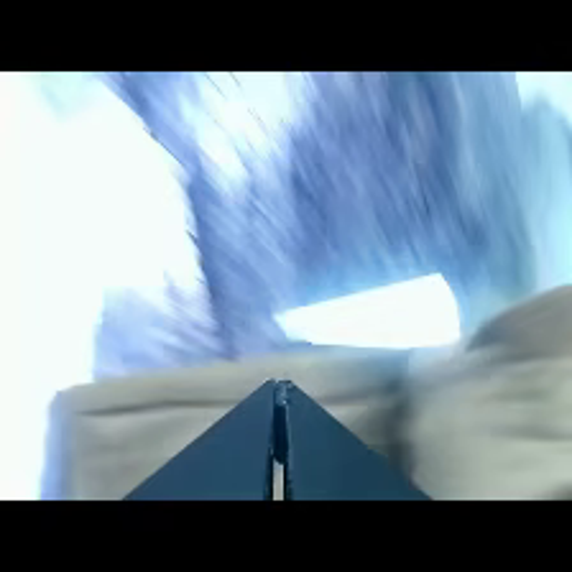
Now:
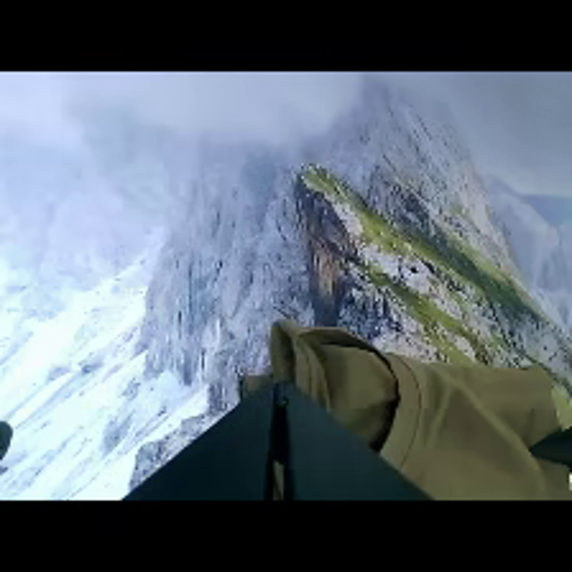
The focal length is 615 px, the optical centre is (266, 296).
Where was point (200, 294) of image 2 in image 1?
out of view
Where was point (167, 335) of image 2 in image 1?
out of view
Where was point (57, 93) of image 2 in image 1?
out of view
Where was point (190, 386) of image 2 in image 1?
out of view
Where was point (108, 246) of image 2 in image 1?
out of view
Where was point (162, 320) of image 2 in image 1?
out of view
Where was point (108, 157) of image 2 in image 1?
out of view
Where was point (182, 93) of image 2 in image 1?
out of view
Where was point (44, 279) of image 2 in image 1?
out of view
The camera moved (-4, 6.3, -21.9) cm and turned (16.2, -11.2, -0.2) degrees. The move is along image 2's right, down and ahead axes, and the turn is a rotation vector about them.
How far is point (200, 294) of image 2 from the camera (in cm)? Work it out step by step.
Match in image 1: out of view, so can't triangulate
Estimated depth ≈ 52.1 cm
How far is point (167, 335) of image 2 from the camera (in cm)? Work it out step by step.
Match in image 1: out of view, so can't triangulate
Estimated depth ≈ 50.4 cm
